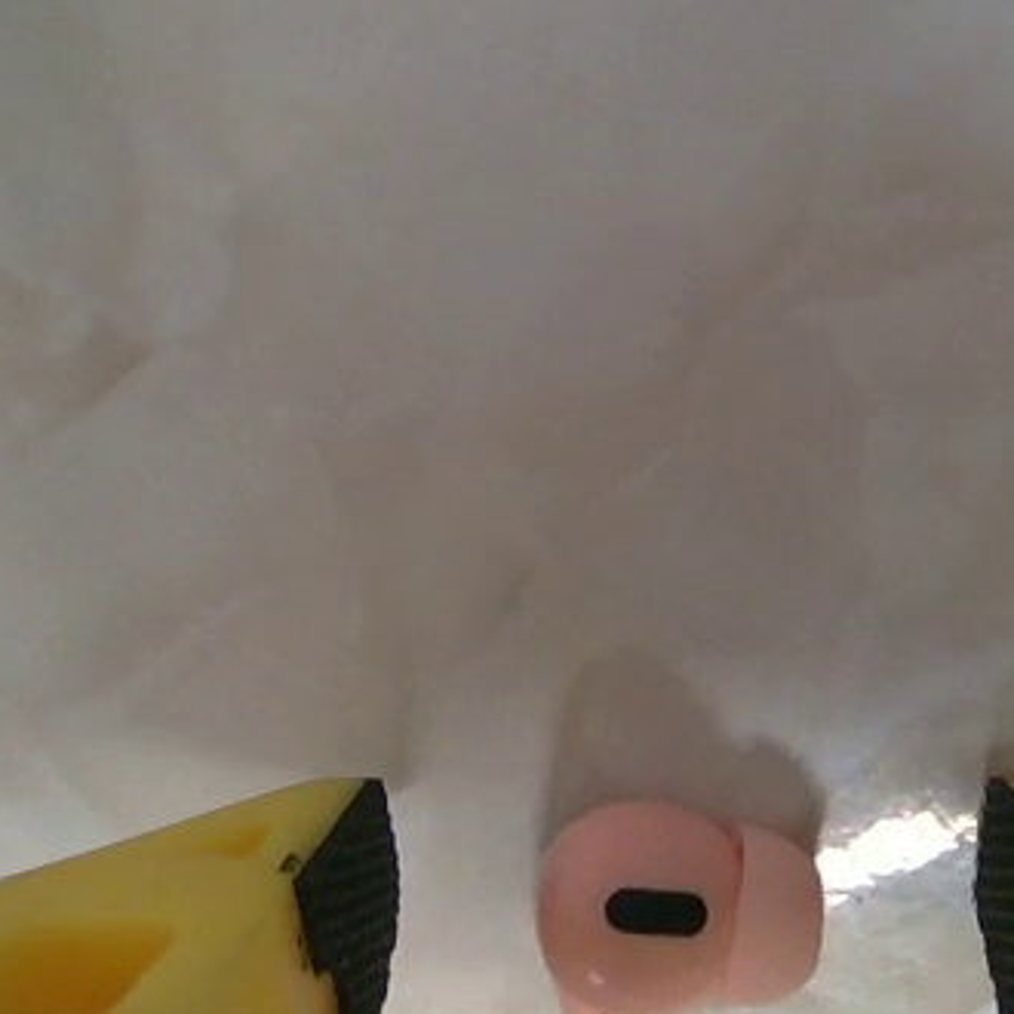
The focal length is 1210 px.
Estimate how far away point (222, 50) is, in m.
0.085
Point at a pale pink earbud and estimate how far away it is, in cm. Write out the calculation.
Pixel: (671, 907)
Opposite edges: (545, 954), (815, 954)
Size in pixels = 815 - 545 = 270 px
Actual size ~ 2.0 cm
Distance = focal length * actual size / size in pixels = 1210 * 2.0 / 270 = 9.0 cm
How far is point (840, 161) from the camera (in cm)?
8.1
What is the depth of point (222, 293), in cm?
9.1
